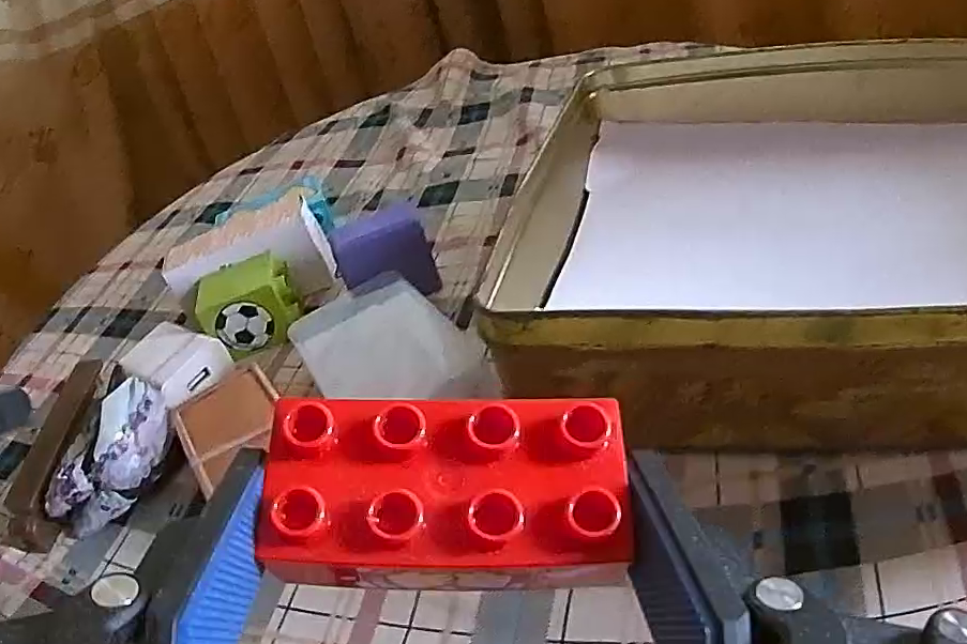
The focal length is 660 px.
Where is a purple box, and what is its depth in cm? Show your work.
Position in the image: (388, 245)
Opposite edges: (335, 270), (432, 245)
Span in pixels = √((432 - 335)² + (270 - 245)²) = 100 px
Real span ≈ 4.2 cm
Distance = focal length × real span / span in pixels = 660 × 4.2 / 100 = 27.7 cm
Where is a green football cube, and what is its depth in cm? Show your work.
Position in the image: (243, 304)
Opposite edges: (198, 327), (296, 290)
Span in pixels = √((296 - 198)² + (327 - 290)²) = 105 px
Real span ≈ 4.8 cm
Distance = focal length × real span / span in pixels = 660 × 4.8 / 105 = 30.2 cm
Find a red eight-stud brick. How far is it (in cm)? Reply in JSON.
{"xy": [447, 480], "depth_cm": 10.4}
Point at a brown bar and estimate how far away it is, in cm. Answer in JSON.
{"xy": [61, 443], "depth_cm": 23.6}
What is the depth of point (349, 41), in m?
0.850
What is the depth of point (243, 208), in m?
0.416
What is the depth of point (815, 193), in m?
0.250
